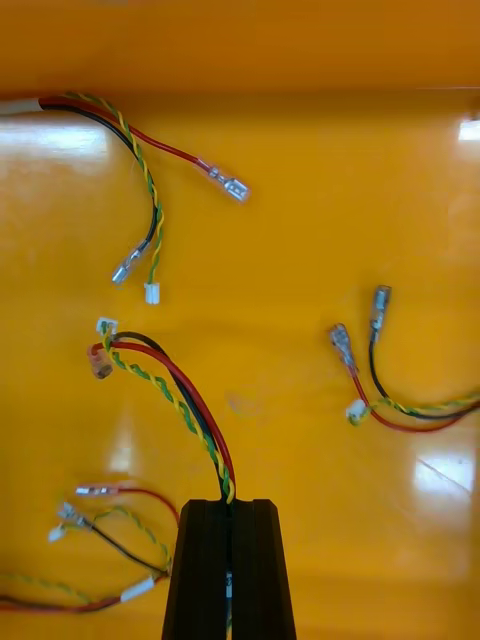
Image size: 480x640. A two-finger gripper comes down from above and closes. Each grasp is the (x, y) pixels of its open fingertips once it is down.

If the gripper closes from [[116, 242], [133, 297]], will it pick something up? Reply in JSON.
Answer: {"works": false, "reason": "slips"}

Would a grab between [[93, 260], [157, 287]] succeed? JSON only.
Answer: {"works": true}

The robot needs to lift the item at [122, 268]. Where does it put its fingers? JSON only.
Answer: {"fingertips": [[88, 245], [166, 289]]}

